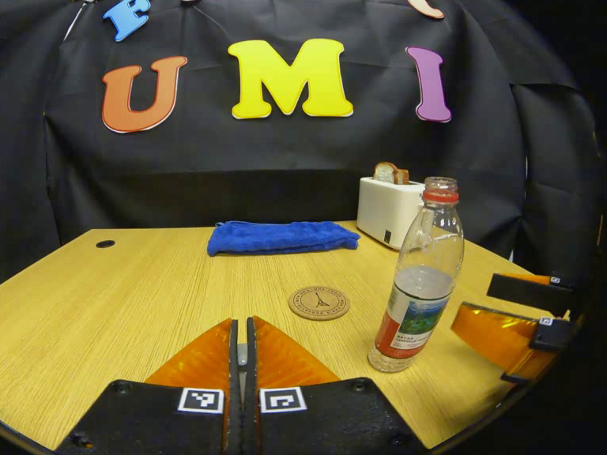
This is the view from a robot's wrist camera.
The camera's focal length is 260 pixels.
From where this photo was taken, how far away is the folded blue cloth at (283, 237) (centimeters)? Answer in JSON. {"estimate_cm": 55.9}
need distance pixel (416, 313) to the folded blue cloth at (283, 237)
Measure in centimeters. Answer in JSON. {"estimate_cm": 39.7}
how far away is the wooden table at (97, 300) from the camera in this shot
Measure in centimeters. Answer in JSON. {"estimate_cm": 28.4}
quick q: the white toaster at (385, 208) under 100 centimeters from the cam? Answer in JSON. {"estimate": true}
